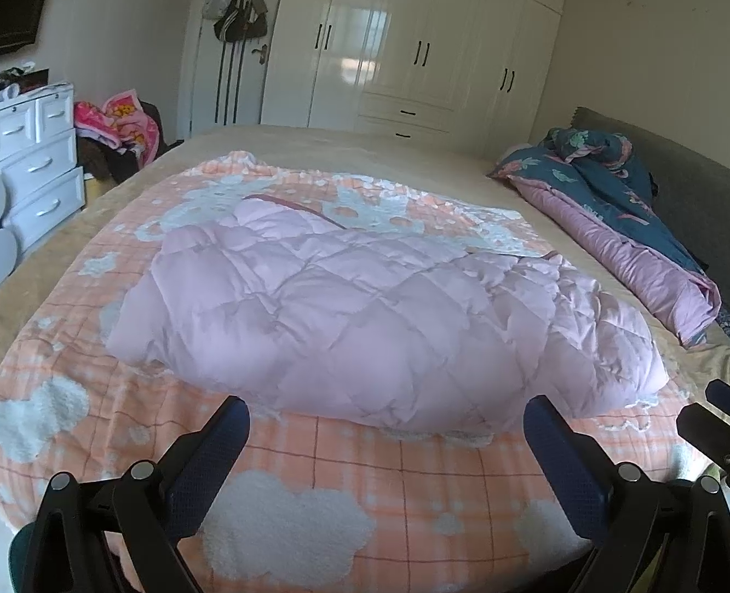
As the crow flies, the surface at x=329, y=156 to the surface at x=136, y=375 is 106.4 cm.
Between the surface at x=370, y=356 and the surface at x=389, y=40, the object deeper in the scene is the surface at x=389, y=40.
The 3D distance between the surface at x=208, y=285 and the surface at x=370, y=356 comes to 13.6 cm.
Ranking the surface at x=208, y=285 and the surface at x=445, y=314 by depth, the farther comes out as the surface at x=445, y=314.
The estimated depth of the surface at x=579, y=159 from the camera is 125.5 cm.
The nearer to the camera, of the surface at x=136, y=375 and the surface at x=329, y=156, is the surface at x=136, y=375.
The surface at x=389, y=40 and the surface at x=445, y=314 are 283.3 cm apart.
